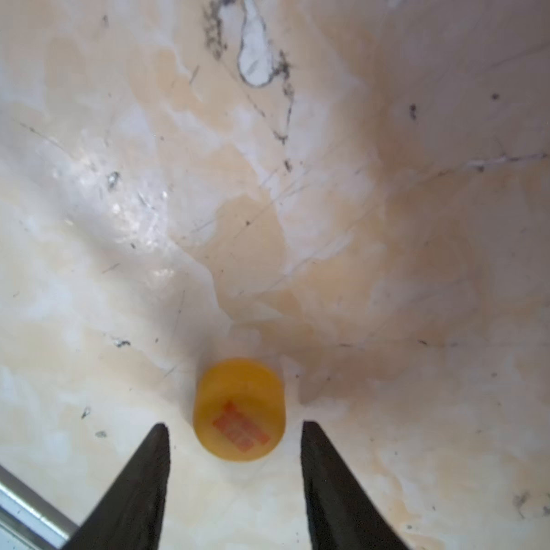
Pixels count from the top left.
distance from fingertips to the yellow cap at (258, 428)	1.2 centimeters.
